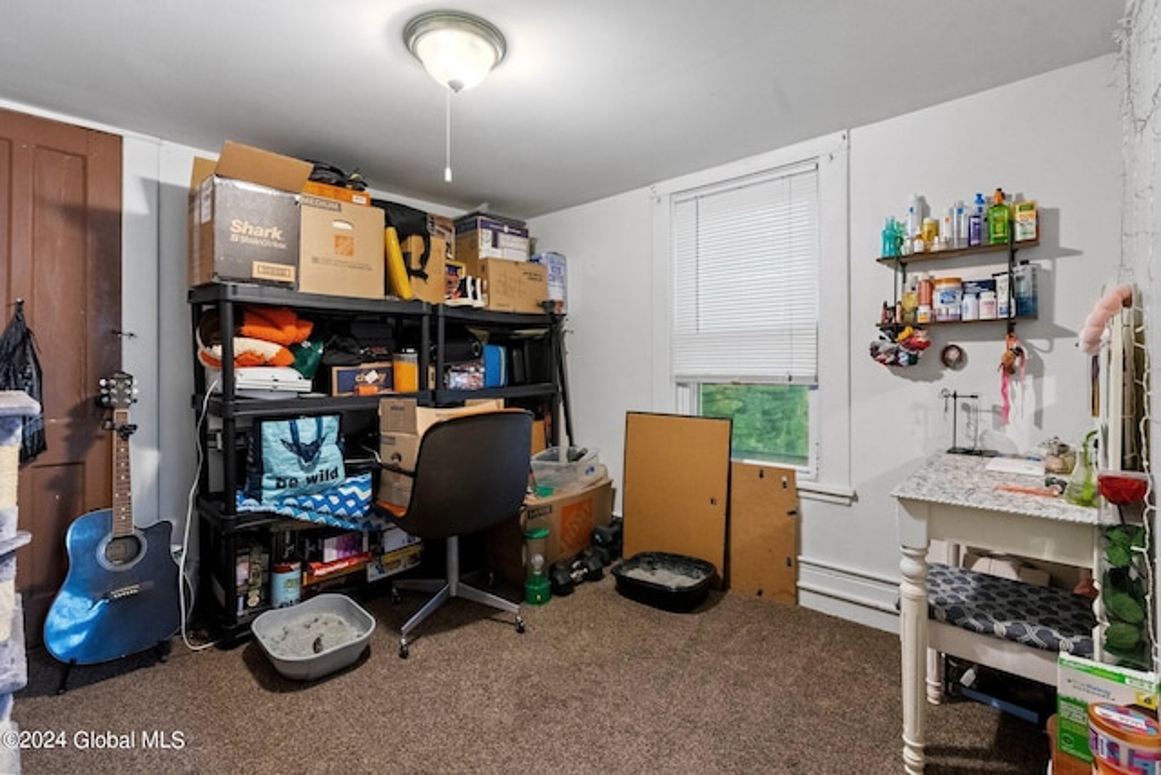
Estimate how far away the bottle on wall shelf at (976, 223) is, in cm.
211.3
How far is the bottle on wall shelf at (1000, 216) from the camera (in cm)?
206.1
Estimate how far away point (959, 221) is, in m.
2.15
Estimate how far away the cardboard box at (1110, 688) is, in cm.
119.9
